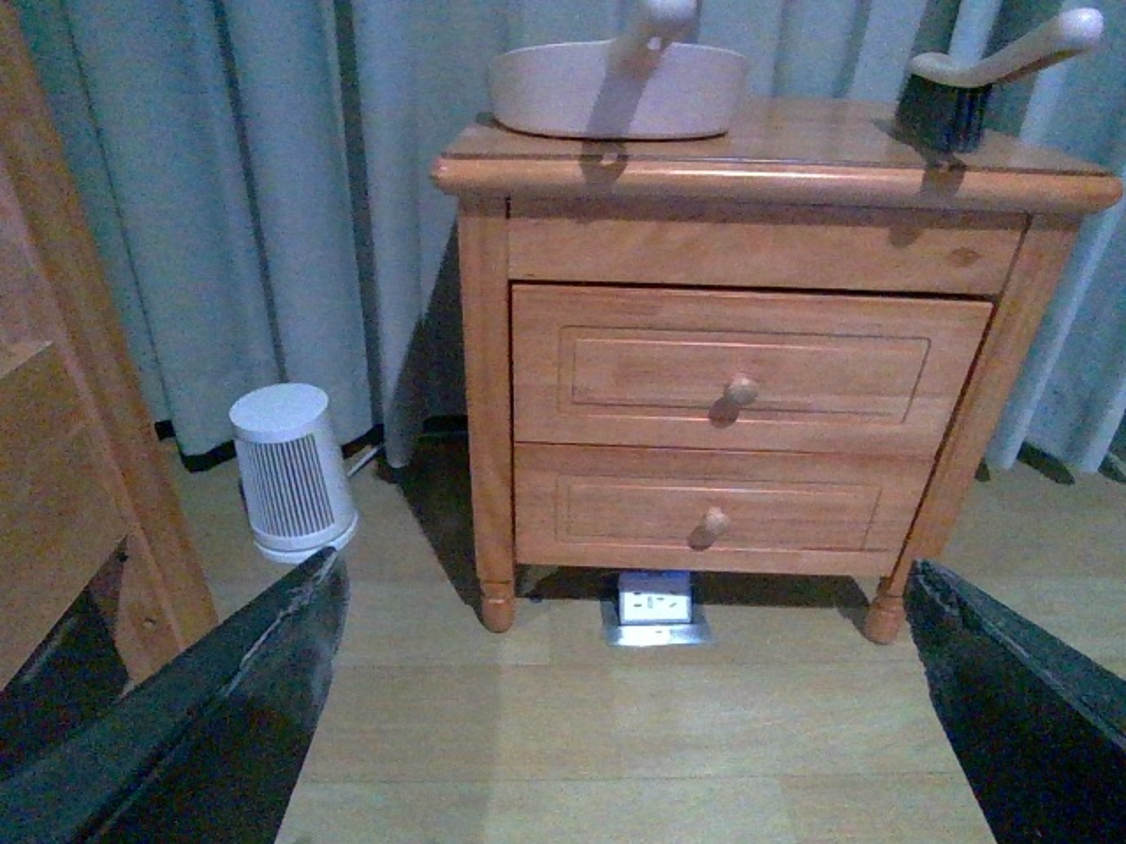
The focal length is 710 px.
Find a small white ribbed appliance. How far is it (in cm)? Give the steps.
Position in the image: (292, 472)
Opposite edges: (241, 485), (344, 459)
Size in the image = √((344 − 241)² + (485 − 459)²) = 106 px
Physical size ≈ 11.6 cm
Depth = focal length × physical size ÷ size in the image = 710 × 11.6 ÷ 106 = 77.7 cm
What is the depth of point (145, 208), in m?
0.790
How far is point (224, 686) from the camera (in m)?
0.073
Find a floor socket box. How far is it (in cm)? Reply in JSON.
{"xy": [657, 611], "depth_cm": 76.5}
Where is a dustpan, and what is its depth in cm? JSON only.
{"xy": [616, 90], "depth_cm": 53.0}
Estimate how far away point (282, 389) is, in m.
0.825
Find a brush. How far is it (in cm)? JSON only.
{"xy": [986, 80], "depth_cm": 50.3}
